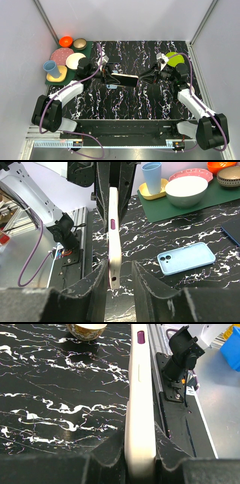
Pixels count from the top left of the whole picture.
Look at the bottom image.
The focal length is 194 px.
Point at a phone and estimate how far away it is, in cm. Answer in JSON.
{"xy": [140, 404], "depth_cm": 9.4}
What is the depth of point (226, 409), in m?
0.620
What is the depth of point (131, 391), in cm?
10.0
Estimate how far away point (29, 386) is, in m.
0.397
